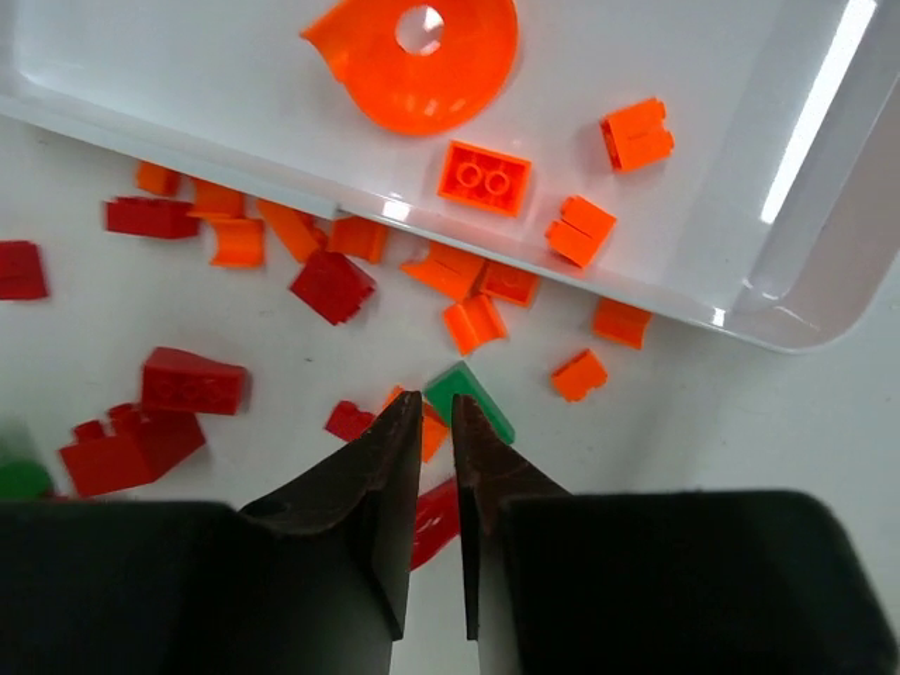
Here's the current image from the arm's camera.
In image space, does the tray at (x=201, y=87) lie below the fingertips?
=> No.
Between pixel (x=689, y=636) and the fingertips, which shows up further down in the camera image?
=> In the camera image, pixel (x=689, y=636) appears further down.
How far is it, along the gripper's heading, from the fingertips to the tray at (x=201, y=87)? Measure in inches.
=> About 3.4 in along the axis.
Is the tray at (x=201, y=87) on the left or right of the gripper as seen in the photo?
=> The tray at (x=201, y=87)? left.
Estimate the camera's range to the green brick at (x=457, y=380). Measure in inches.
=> 7.2 in from the camera.
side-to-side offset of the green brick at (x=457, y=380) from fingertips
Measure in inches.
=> Probably 0.3 in to the right.
